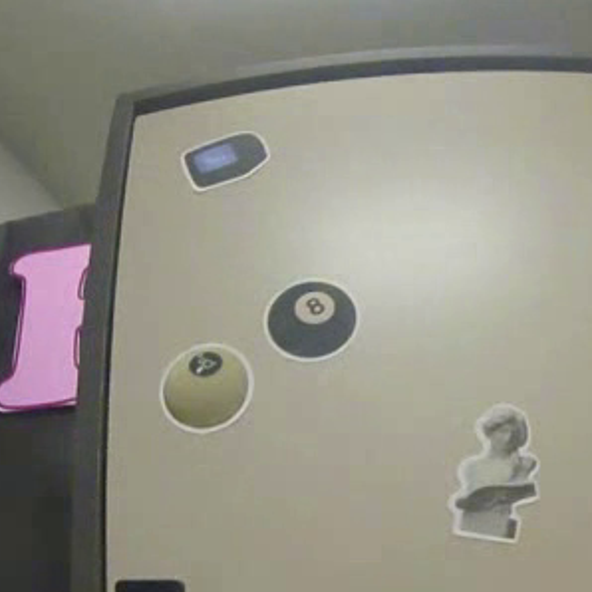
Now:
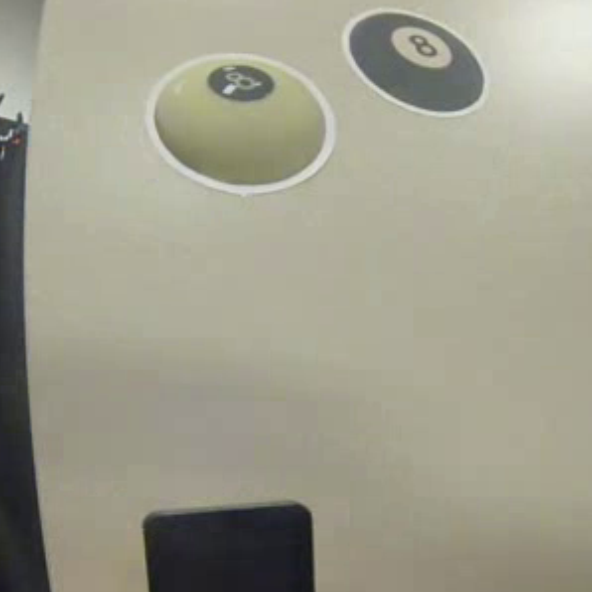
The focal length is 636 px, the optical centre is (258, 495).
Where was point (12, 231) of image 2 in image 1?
out of view
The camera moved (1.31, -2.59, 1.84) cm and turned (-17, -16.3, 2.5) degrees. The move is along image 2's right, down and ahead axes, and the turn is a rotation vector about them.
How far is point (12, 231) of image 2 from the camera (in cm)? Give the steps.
Match in image 1: out of view, so can't triangulate
Depth ~ 63.4 cm
